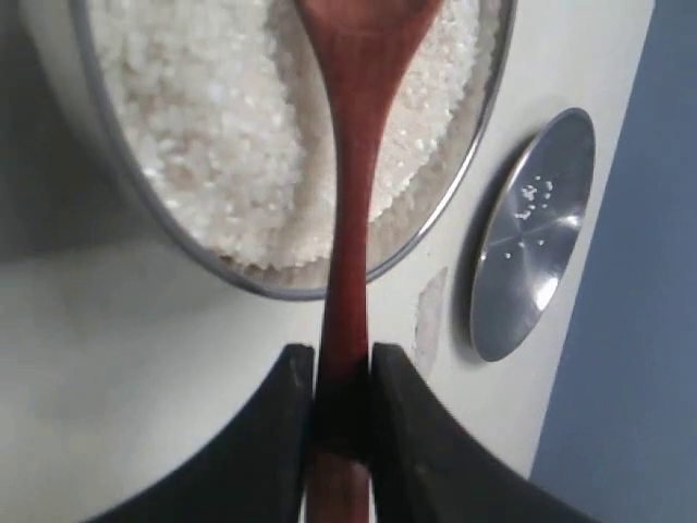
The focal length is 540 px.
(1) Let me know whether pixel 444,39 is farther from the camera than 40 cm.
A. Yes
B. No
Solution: B
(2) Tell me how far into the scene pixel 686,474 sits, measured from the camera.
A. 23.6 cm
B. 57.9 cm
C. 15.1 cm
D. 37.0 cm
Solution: B
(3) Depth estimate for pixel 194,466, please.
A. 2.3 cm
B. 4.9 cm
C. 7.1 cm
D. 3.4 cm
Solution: C
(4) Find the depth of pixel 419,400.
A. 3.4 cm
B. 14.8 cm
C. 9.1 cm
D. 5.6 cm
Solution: C
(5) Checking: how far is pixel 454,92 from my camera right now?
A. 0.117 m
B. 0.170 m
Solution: B
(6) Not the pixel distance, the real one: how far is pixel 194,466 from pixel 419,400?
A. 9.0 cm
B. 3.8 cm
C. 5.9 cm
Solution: B
